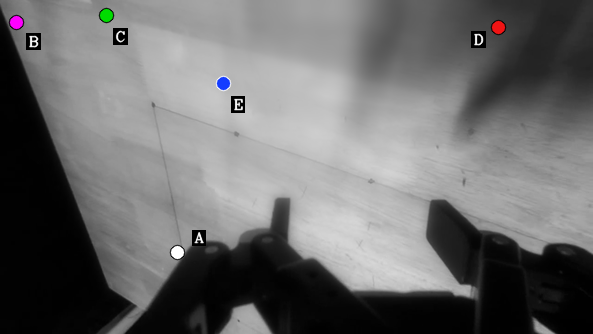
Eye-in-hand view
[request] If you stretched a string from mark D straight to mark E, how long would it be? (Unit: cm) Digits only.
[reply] 19.6
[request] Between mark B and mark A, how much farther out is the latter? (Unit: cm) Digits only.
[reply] 10.1
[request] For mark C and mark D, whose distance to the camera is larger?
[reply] mark C
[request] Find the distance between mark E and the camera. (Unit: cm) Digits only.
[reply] 28.1
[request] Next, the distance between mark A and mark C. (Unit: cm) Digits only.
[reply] 30.8
